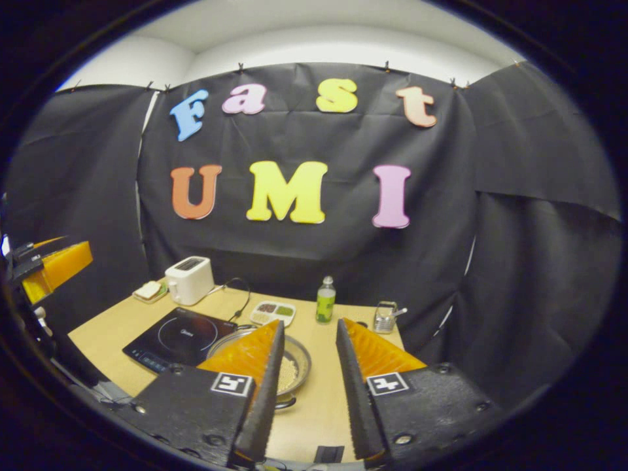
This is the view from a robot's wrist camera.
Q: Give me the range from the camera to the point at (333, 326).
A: 70.3 cm
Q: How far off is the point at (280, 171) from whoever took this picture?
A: 91.3 cm
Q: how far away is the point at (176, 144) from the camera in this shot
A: 90.0 cm
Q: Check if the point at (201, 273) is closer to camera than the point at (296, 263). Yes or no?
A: Yes
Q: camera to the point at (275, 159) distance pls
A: 90.7 cm
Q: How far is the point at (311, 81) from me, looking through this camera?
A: 81.2 cm
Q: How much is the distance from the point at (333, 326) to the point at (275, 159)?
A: 84.0 cm
